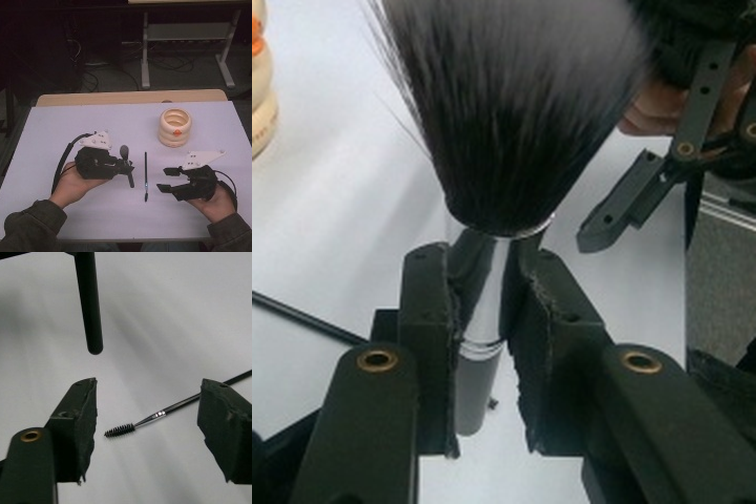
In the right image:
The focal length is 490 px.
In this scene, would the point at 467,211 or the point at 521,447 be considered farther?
the point at 521,447

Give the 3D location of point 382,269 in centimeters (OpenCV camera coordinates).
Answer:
(-6.8, 1.0, 26.4)

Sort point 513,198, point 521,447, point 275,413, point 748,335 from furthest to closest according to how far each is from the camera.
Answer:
point 748,335 → point 521,447 → point 275,413 → point 513,198

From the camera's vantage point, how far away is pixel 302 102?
0.329m

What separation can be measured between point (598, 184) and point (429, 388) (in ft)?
0.965

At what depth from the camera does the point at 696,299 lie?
3.717 ft

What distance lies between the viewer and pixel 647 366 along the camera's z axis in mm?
76

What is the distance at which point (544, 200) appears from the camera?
0.254 ft

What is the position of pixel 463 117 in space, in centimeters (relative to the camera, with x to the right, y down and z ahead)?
(-0.6, -1.9, 6.8)

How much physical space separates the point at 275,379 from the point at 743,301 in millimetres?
1142

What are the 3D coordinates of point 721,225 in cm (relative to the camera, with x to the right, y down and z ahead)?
(53.8, -6.7, 130.5)

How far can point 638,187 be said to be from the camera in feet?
0.587

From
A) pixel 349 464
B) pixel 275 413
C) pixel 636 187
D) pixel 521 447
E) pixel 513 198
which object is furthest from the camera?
pixel 521 447

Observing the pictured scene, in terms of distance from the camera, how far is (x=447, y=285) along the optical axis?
89 millimetres

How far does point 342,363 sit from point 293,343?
178mm

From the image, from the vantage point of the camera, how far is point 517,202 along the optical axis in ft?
0.250

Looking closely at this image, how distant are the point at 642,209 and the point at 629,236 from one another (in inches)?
6.01

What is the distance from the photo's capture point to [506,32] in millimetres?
61

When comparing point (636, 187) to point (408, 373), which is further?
point (636, 187)

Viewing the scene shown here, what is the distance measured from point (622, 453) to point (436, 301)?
0.036m

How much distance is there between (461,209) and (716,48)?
15.3 centimetres

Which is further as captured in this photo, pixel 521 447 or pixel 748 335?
pixel 748 335

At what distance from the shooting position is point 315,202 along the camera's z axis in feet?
0.917
